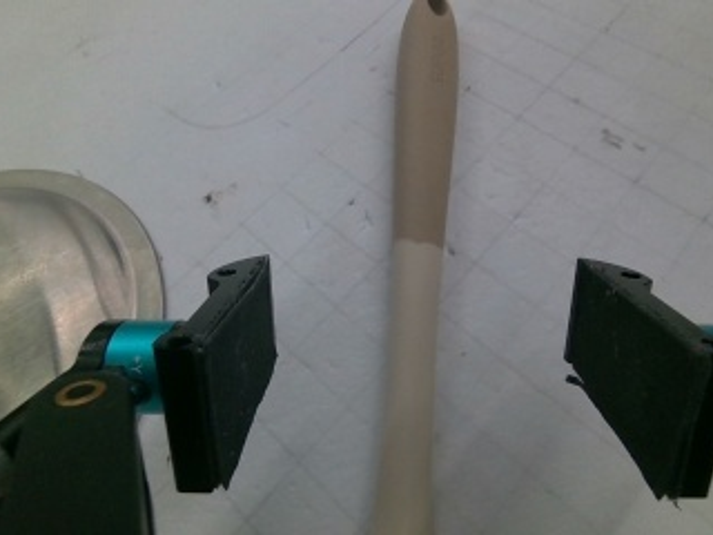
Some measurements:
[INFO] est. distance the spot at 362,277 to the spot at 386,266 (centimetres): 1
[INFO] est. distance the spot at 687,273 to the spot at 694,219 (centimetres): 2
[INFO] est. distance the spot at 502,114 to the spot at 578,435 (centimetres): 11
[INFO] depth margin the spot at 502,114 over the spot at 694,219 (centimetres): 3
